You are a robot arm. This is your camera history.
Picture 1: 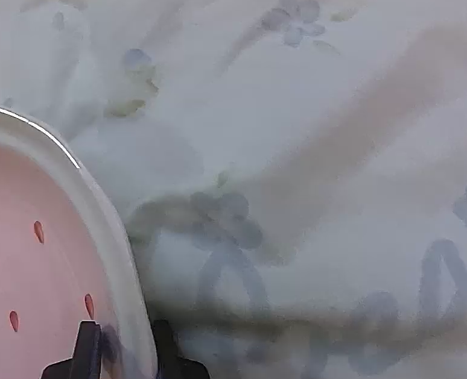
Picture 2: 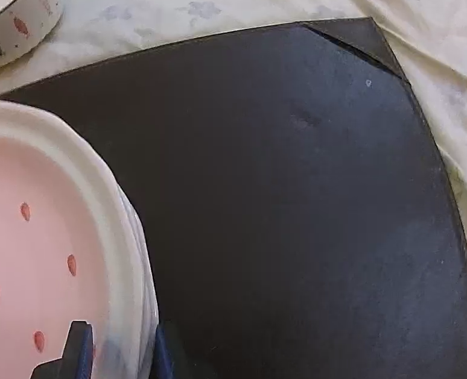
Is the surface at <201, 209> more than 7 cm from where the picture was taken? Yes
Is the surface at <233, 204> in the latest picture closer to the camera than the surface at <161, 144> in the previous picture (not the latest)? No
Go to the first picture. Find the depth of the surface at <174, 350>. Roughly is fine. 9 cm
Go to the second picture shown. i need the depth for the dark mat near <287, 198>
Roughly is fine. 17 cm
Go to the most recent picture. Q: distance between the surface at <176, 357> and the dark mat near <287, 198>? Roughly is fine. 9 cm
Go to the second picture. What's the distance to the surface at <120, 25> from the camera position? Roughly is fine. 22 cm
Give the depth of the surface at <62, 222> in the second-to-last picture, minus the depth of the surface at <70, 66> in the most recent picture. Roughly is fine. -9 cm
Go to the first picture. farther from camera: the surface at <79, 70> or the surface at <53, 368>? The surface at <79, 70>
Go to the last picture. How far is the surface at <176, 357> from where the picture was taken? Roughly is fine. 9 cm
